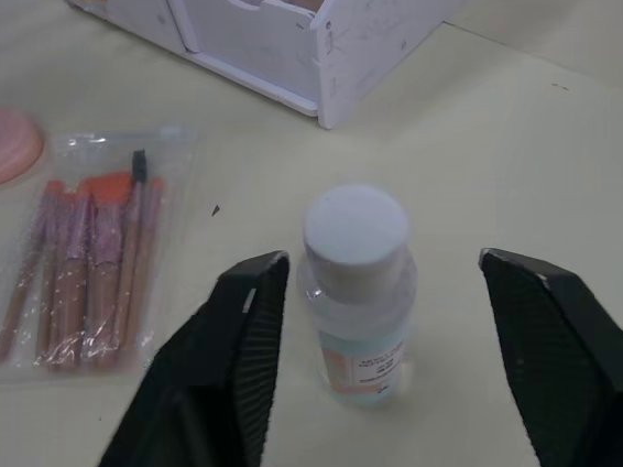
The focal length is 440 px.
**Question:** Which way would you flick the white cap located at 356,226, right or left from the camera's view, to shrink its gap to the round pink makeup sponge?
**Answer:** left

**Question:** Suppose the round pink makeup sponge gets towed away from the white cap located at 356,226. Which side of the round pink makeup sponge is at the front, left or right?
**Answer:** left

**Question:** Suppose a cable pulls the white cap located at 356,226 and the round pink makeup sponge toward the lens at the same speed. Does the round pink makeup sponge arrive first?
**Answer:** no

